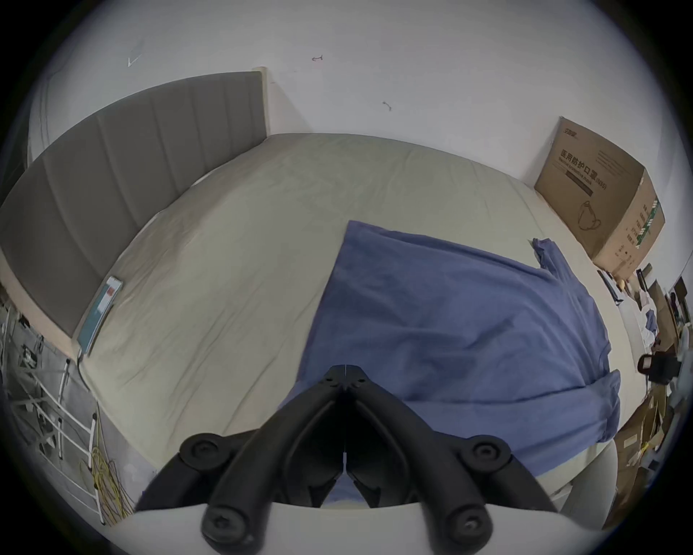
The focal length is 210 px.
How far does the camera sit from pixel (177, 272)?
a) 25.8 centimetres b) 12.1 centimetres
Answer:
a
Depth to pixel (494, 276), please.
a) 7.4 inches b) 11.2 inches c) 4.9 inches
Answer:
b
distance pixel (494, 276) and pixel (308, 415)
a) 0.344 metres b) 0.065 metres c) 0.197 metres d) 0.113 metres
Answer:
a
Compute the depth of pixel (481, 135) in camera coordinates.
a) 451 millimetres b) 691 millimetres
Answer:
b
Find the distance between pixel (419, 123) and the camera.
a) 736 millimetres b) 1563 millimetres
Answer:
a
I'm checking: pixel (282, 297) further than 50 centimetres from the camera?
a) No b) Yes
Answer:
a
